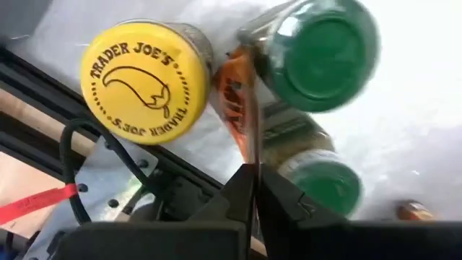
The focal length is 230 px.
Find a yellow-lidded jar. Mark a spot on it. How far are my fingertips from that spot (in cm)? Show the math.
Where the fingertips would meet: at (254, 173), depth ≈ 11.0 cm
Yellow-lidded jar: at (145, 73), depth ≈ 8.6 cm
Forward = object depth - fingertip depth = 8.6 - 11.0 = -2.4 cm
Right of the fingertips ≈ -4.2 cm
Down from the fingertips ≈ -4.1 cm
Straight-line distance = √(forward² + right² + down²) = √((-2.4)² + (-4.2)² + (-4.1)²) = 6.3 cm
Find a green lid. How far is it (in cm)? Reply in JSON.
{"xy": [328, 181], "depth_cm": 11.7}
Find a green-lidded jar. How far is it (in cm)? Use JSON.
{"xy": [313, 37], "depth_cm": 8.9}
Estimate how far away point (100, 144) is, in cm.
19.3
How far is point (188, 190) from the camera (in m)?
0.200
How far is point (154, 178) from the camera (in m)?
0.208
